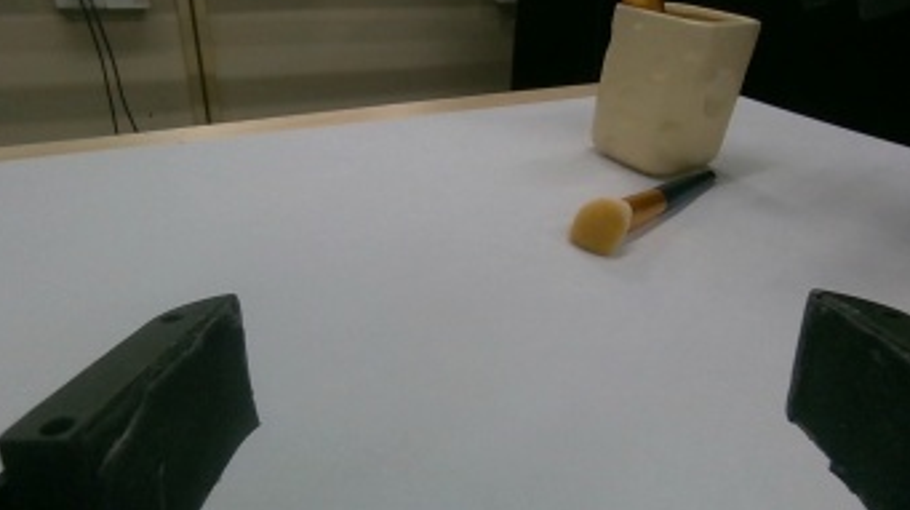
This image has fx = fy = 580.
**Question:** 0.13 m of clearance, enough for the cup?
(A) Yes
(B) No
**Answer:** (A)

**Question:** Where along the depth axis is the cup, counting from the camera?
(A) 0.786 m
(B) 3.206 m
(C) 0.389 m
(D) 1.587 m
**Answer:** (C)

